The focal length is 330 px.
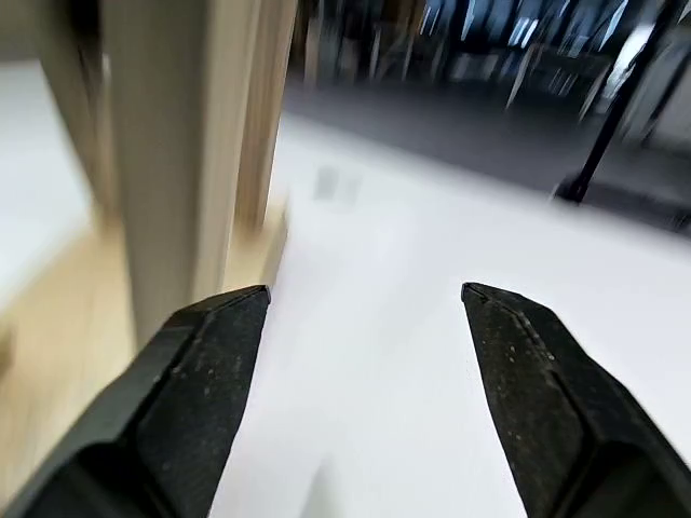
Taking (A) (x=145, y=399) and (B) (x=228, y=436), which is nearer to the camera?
(A) (x=145, y=399)

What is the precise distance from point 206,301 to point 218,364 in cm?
1.7

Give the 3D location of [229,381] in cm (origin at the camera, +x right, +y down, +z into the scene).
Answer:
(-2.9, 2.4, 7.5)

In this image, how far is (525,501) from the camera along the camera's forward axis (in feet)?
0.221

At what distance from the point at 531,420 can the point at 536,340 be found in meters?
0.016

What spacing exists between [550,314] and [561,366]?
0.015 m

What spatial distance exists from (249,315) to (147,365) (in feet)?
0.103

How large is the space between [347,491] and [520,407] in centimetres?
11.2

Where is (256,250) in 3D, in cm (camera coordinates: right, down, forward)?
(-7.4, -1.8, 23.7)

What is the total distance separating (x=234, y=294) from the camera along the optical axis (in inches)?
3.34

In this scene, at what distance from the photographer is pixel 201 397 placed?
0.063 meters

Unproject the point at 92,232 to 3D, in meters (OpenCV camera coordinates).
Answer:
(-0.200, -0.032, 0.247)

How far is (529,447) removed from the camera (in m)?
0.065

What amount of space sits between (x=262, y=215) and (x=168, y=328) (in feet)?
0.640

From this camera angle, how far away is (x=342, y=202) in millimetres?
346

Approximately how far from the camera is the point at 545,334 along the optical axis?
65 mm

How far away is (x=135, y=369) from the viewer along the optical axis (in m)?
0.056

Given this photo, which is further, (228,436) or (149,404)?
(228,436)

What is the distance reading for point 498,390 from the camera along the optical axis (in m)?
0.079

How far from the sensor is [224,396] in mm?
72
